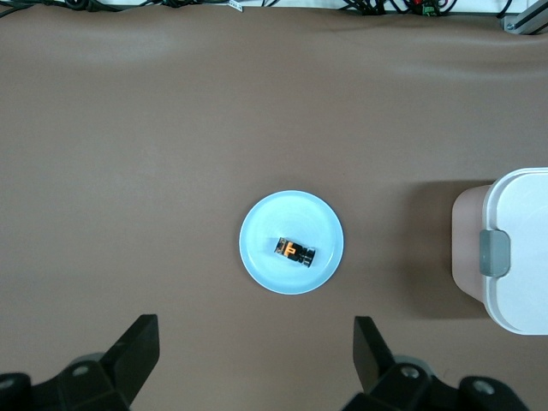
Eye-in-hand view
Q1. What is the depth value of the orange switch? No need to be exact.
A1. 569 mm, roughly.

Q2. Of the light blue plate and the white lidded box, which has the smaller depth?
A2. I'd say the white lidded box.

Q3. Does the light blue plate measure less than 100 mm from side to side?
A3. no

